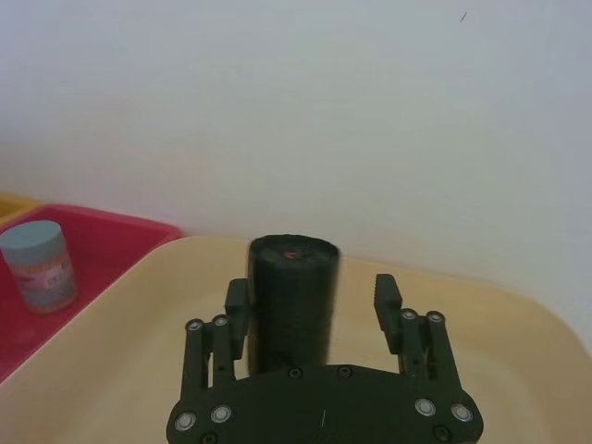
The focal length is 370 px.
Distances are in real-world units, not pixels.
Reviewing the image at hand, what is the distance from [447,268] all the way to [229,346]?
0.834 feet

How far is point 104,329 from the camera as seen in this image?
0.912 ft

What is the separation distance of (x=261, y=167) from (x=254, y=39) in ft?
0.351

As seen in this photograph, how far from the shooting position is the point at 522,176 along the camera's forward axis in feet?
0.920

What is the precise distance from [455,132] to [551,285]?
164mm

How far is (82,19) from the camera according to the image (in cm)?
31.3

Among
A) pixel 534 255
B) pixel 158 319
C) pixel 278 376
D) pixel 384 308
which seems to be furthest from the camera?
pixel 158 319

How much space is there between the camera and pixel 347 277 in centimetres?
33.2

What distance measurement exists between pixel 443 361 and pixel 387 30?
22.8cm

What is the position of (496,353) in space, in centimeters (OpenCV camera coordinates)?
(17.9, 11.7, 32.0)

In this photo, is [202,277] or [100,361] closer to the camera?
[100,361]

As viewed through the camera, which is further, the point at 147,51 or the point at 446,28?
the point at 147,51

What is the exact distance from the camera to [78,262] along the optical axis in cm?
41.7

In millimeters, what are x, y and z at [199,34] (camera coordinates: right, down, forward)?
(-77, -153, 294)

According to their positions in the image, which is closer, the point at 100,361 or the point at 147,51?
the point at 100,361

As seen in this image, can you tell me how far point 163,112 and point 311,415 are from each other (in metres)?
0.308

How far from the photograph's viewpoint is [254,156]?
1.091ft

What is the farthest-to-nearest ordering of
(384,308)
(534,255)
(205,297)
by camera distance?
(205,297) → (534,255) → (384,308)

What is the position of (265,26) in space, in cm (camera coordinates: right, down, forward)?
(-2.2, -15.1, 27.9)

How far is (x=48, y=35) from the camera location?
0.329 metres

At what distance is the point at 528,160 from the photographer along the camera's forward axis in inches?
10.79

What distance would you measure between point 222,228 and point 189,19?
0.192 metres

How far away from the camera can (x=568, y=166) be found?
0.269 meters
